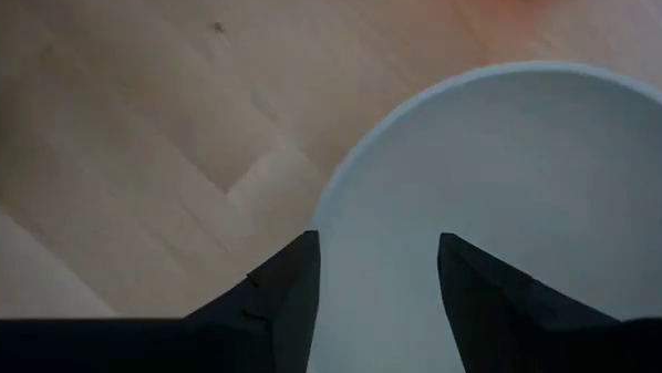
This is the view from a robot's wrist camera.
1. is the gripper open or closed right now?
it's open, with a clear gap between the fingers.
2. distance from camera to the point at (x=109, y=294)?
19.0 cm
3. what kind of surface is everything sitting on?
it's a light brown wooden surface.
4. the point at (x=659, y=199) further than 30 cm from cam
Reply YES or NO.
NO
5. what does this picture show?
a dim view past two dark gripper fingers of a pale round dish, maybe a bowl or plate, on a wooden surface, with a blurry reddish patch at the top edge.
